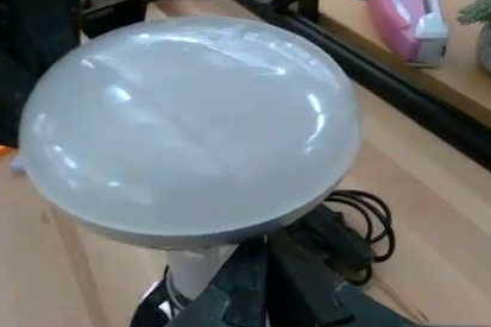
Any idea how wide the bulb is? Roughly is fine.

9 cm.

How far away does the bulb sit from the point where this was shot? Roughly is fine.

10 cm.

